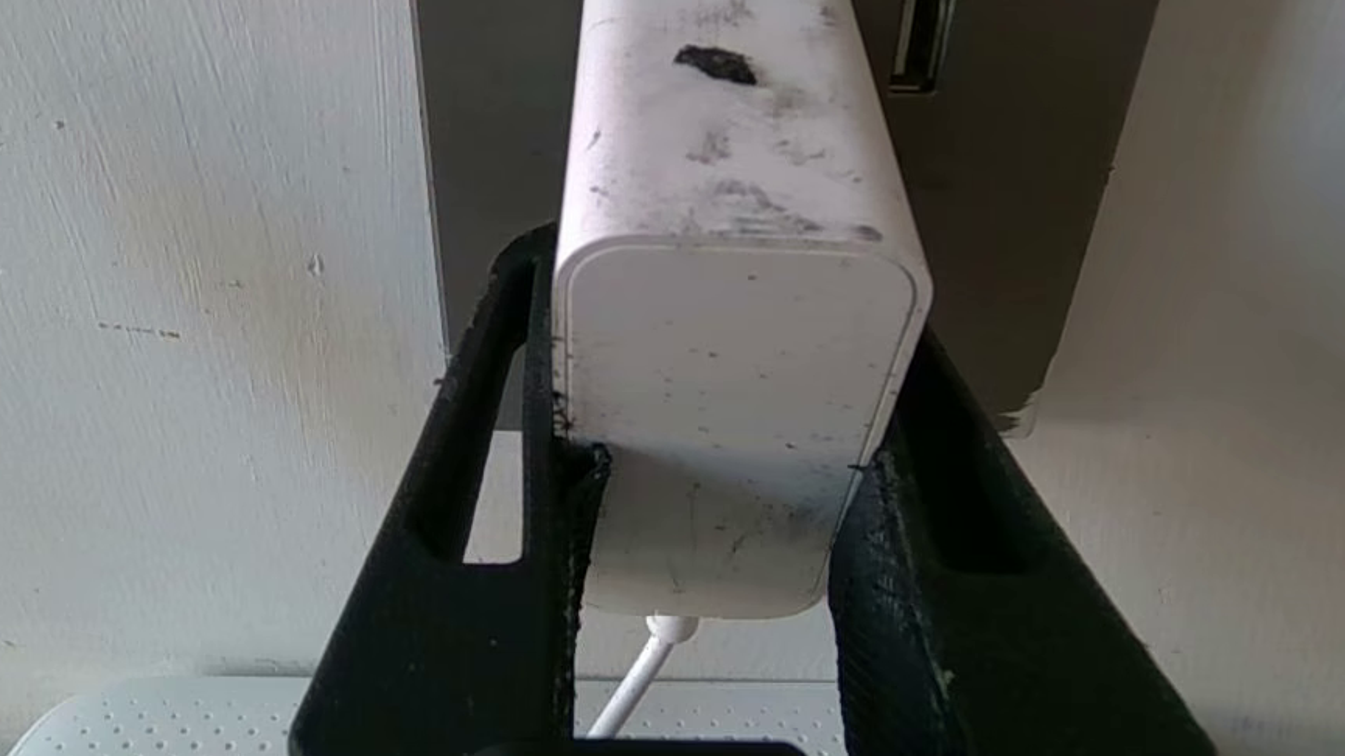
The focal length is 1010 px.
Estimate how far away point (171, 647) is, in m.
0.212
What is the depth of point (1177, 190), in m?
0.148
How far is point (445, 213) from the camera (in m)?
0.144
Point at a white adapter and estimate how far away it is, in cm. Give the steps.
Location: (740, 290)
Opposite edges: (554, 280), (930, 296)
Span in the image = sqrt((930 - 554)^2 + (296 - 280)^2) = 376 px
Actual span: about 3.1 cm
Depth = focal length * actual span / span in the image = 1010 * 3.1 / 376 = 8.3 cm
